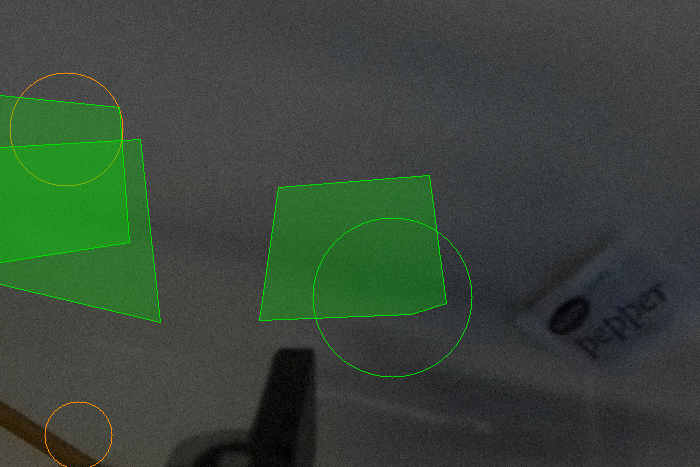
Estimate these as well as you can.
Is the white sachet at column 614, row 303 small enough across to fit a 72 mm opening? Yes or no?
yes
